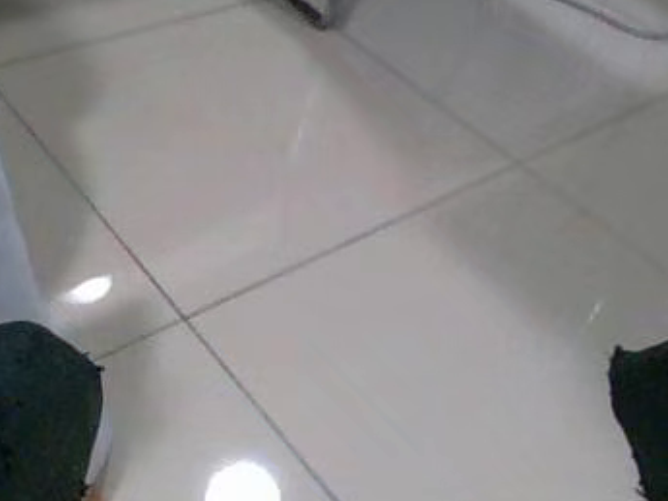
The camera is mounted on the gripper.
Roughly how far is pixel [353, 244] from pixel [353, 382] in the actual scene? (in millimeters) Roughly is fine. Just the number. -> 208
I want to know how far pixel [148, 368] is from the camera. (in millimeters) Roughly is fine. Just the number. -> 822
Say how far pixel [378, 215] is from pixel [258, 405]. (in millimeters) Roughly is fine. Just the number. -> 333
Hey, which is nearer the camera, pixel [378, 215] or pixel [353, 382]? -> pixel [353, 382]
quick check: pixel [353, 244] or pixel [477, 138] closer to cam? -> pixel [353, 244]
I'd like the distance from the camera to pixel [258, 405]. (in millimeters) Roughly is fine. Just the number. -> 809
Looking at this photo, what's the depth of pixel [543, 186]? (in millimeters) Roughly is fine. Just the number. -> 1123
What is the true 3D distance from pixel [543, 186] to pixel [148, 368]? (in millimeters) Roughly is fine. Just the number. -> 612
